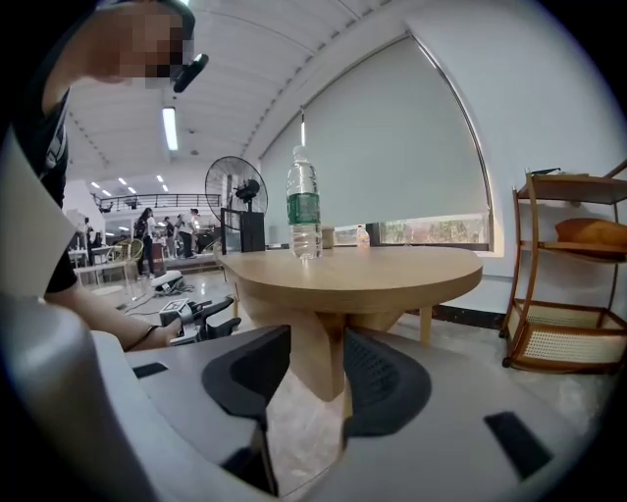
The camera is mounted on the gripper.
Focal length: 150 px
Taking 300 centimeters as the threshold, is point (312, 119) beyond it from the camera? no
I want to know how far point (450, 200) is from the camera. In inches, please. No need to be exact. Looks like 30 inches.
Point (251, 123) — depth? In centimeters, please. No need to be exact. I'd say 244 centimeters.
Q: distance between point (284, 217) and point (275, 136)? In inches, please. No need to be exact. ~71 inches
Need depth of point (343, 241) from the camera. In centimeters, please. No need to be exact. It's 166 centimeters away.
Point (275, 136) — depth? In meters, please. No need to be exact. 2.60 meters.
